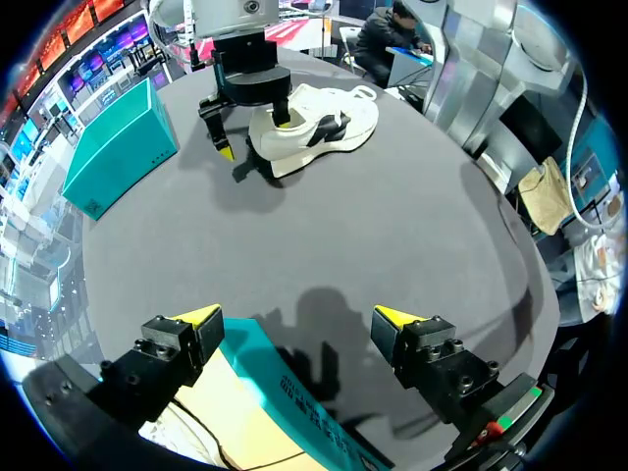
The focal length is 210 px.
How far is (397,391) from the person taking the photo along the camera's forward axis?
0.216 meters

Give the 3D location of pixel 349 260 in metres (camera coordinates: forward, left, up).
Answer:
(0.295, -0.061, -0.037)

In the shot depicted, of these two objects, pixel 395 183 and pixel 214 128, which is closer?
pixel 214 128

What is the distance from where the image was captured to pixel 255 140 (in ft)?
0.946

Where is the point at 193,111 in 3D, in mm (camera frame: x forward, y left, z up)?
(460, 333, 361)

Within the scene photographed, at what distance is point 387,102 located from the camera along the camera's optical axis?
0.465 metres

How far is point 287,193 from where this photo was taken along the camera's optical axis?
33.9 cm

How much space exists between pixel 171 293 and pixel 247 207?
0.631 feet

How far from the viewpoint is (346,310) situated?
0.267 metres

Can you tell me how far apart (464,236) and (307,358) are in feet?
1.120

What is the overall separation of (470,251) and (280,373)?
367 mm

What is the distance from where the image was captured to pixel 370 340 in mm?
249

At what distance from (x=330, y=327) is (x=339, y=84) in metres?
0.623

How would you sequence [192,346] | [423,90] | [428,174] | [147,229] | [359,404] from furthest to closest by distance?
[423,90] → [428,174] → [147,229] → [359,404] → [192,346]

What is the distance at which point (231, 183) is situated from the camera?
1.147 feet

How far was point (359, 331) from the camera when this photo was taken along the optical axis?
0.255m

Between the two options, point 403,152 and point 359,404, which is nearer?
point 359,404

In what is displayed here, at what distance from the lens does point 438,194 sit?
0.342 m

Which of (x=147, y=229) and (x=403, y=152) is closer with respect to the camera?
(x=147, y=229)

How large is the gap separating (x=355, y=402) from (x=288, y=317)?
0.527ft

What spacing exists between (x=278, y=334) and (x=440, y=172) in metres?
0.434

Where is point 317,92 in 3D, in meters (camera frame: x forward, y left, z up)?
(0.300, -0.017, 0.247)

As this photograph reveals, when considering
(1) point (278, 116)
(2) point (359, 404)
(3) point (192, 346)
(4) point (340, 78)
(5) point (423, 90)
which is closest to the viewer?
(3) point (192, 346)
